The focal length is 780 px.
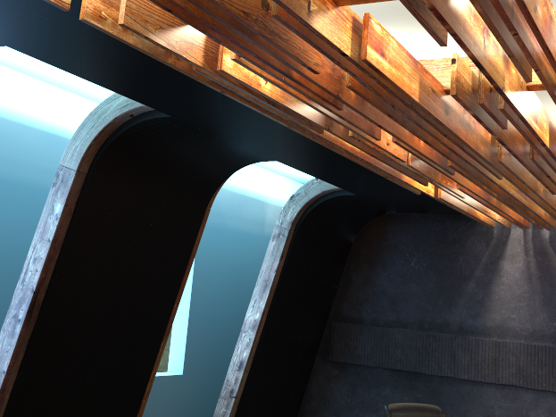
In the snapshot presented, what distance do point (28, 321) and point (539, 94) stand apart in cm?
397

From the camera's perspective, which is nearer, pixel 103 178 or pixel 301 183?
pixel 103 178

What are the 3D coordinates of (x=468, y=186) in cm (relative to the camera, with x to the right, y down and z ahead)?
(150, -19, 630)

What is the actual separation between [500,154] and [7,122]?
3.81 metres

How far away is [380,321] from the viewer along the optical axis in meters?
9.36

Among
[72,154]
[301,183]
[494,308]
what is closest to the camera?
[72,154]

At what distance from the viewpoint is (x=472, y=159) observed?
17.5 ft

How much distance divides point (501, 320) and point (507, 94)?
5.60 meters

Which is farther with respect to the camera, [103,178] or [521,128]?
[103,178]

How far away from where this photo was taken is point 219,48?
3601mm

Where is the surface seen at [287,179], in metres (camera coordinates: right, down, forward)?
(0.13, -0.40, 10.77)

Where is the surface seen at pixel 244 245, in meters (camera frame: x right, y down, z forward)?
(-0.42, 0.44, 9.75)

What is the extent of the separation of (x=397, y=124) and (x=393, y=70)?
3.74 feet

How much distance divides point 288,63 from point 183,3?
72cm

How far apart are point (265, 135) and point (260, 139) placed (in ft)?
0.59

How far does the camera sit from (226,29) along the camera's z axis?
3003 millimetres

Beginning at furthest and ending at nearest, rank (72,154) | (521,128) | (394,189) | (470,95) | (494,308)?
(494,308) > (394,189) > (72,154) > (521,128) > (470,95)

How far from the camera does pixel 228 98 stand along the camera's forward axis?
452 centimetres

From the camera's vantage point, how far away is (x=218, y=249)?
30.2ft

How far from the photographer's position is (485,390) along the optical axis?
28.7 ft

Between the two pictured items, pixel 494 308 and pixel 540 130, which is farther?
pixel 494 308

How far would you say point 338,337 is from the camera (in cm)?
954

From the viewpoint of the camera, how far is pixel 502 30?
111 inches
